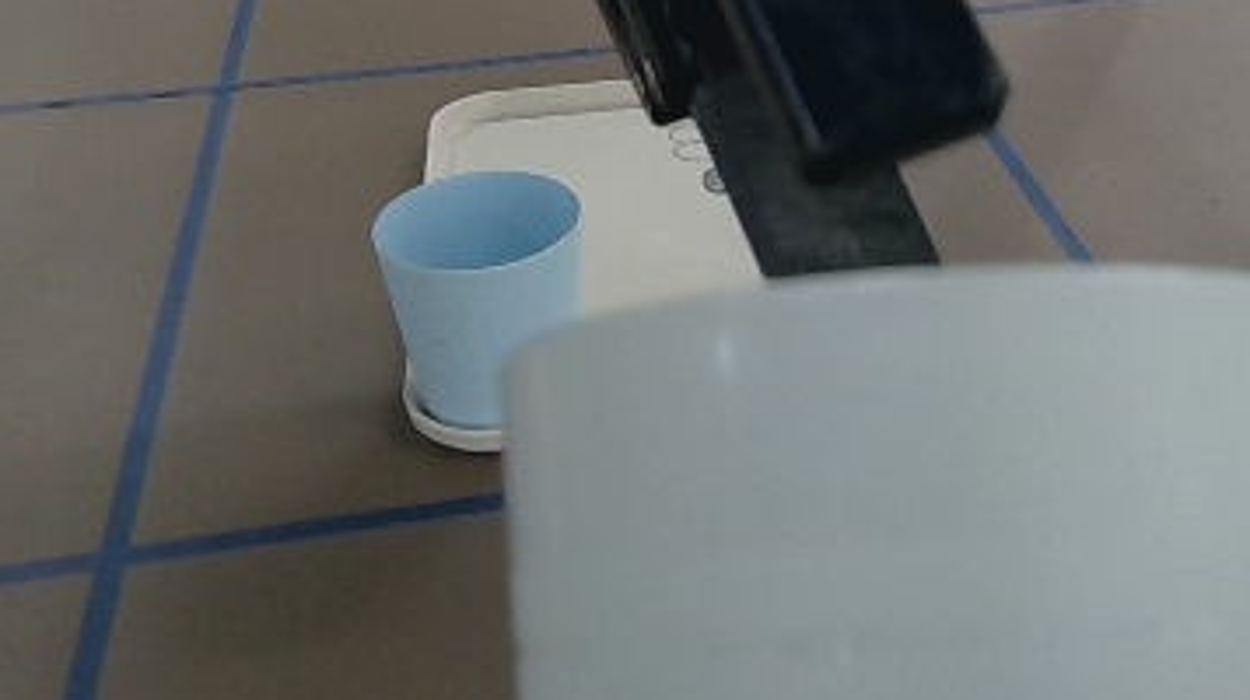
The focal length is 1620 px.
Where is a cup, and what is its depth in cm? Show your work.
Location: (470, 320)
Edge pixels: (476, 173), (476, 428)
Size in pixels = 428 - 173 = 255 px
Real size ≈ 9.8 cm
Distance = focal length * real size / size in pixels = 1620 * 9.8 / 255 = 62.3 cm
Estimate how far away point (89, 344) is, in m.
0.68
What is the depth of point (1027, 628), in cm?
13.3
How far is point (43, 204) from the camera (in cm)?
79.6
